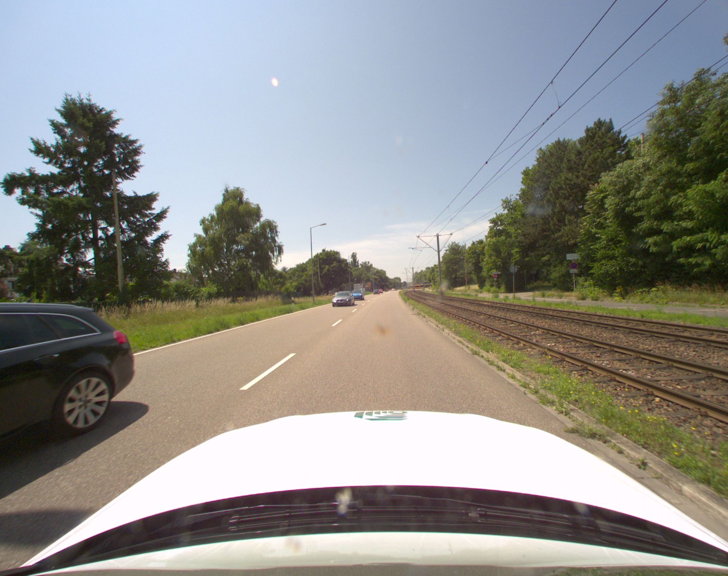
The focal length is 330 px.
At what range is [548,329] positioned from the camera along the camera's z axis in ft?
33.1

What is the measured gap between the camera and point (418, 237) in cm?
3618

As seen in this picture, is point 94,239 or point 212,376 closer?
point 212,376

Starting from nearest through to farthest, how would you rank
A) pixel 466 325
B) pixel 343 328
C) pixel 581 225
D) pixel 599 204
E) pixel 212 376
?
pixel 212 376 → pixel 466 325 → pixel 343 328 → pixel 599 204 → pixel 581 225

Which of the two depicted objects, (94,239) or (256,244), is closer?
(94,239)

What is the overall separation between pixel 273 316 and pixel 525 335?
14.5 metres

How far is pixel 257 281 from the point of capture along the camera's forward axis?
45.4m

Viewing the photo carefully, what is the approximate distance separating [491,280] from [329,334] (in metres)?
48.9

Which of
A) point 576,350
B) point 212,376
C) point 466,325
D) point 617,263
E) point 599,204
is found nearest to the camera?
point 212,376

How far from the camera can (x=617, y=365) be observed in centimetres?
584

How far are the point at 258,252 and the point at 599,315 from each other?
105 feet

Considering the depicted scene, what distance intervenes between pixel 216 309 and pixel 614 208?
88.6 ft

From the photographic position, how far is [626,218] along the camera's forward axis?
20.5 m

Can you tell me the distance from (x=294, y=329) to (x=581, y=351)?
9594mm

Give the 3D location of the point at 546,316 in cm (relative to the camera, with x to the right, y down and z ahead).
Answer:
(802, 122, 1396)

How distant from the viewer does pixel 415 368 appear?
6168 millimetres

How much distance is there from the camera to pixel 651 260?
65.5 ft

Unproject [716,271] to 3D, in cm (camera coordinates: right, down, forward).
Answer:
(1916, -87, 1693)

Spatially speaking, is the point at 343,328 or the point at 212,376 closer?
the point at 212,376

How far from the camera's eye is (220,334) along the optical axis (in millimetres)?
12381

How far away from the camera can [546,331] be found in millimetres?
9934

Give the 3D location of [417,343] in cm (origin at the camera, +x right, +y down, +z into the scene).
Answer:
(149, 150, 890)

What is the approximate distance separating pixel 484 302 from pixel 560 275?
10788 millimetres
